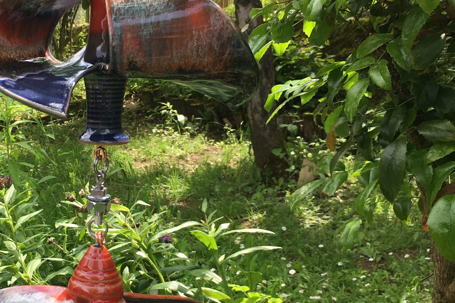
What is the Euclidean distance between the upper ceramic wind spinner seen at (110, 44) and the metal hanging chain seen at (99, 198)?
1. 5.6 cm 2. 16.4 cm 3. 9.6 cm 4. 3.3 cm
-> 2. 16.4 cm
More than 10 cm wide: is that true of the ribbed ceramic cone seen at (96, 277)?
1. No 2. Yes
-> 1. No
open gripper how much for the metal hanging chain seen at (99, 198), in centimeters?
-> 2.2 cm
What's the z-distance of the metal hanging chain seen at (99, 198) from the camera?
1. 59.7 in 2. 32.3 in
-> 2. 32.3 in
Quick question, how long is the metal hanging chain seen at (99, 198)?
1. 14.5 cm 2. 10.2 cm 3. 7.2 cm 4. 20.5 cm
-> 2. 10.2 cm
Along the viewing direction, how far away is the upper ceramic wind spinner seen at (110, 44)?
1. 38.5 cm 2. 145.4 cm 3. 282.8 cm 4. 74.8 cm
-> 4. 74.8 cm
